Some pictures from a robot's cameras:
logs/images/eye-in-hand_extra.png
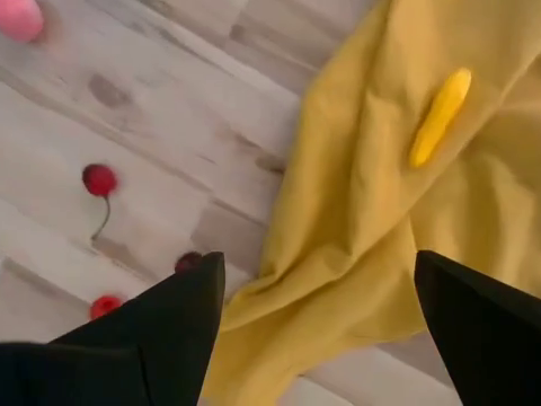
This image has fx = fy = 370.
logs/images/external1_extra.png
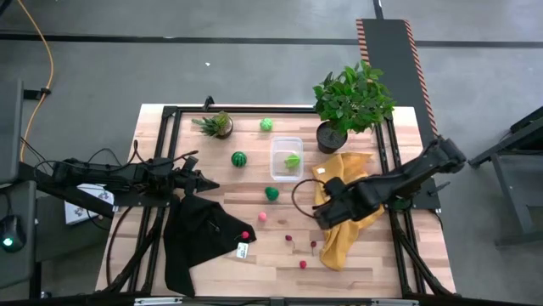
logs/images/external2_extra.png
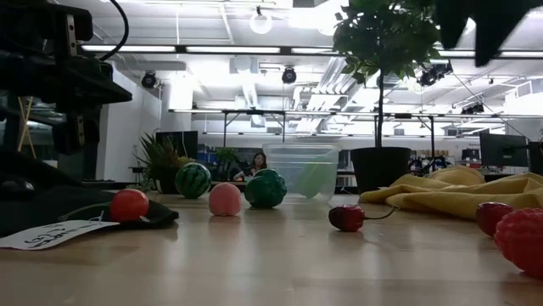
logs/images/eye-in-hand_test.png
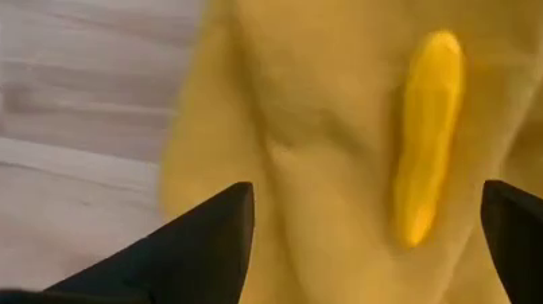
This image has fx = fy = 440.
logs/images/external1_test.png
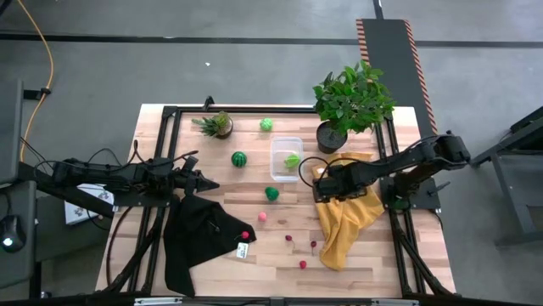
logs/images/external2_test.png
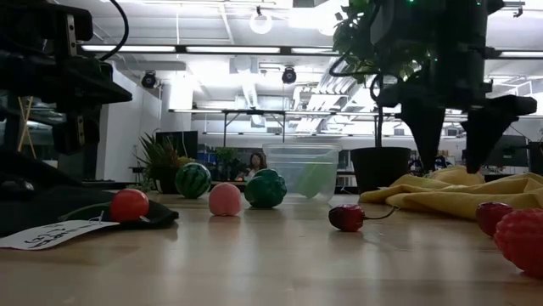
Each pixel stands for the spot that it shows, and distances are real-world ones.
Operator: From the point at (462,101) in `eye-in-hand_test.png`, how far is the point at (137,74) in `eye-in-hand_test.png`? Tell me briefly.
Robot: Roughly 4.3 inches.
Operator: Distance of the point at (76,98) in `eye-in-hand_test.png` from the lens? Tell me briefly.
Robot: Its depth is about 6.5 inches.
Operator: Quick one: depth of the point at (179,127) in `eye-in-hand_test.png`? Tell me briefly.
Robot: Close to 5.7 inches.
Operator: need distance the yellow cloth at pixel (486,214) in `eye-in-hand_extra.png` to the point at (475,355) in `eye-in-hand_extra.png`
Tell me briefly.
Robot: approx 8.0 inches
